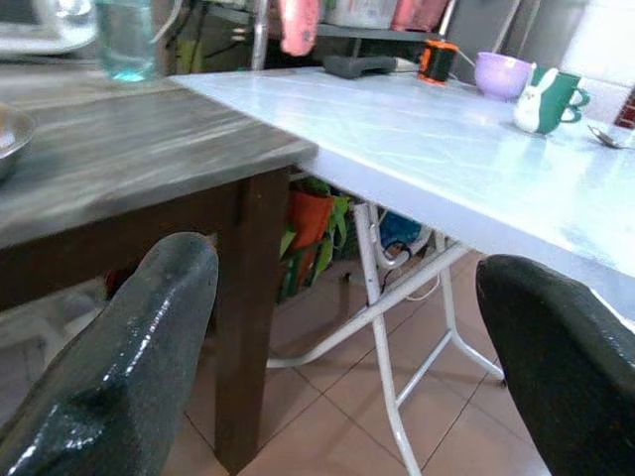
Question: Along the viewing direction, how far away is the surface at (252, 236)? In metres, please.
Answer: 0.467 m

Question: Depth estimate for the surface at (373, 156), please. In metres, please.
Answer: 0.458 m

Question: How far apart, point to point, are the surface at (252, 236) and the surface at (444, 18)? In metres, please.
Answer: 1.053 m

